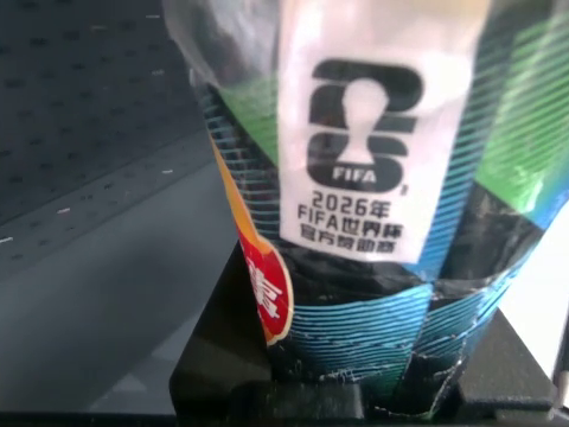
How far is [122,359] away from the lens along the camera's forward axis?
1.032 ft

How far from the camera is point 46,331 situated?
1.061ft

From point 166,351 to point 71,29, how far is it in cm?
25.8

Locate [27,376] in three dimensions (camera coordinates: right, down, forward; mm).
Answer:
(-186, 119, 295)

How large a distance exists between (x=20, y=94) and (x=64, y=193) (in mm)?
99

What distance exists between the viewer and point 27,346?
1.022ft

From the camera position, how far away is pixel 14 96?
292 millimetres

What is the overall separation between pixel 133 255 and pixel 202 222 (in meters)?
0.082

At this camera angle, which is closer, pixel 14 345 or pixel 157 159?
pixel 14 345

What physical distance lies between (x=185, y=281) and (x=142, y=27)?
231mm

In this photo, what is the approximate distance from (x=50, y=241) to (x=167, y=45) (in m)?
0.214

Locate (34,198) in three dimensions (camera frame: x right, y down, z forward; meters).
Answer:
(-0.210, -0.013, 0.343)

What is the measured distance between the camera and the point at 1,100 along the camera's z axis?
28.6 centimetres

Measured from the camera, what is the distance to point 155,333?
33.6 cm

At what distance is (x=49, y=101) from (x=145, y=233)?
154mm

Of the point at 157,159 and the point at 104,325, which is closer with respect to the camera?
the point at 104,325

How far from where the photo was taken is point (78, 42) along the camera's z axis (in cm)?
30.9

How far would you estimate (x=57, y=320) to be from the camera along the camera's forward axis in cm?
33.2

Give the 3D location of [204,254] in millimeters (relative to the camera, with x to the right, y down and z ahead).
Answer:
(-81, 42, 412)

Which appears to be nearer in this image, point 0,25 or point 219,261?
point 0,25

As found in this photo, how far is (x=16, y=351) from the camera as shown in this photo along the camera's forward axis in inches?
12.11
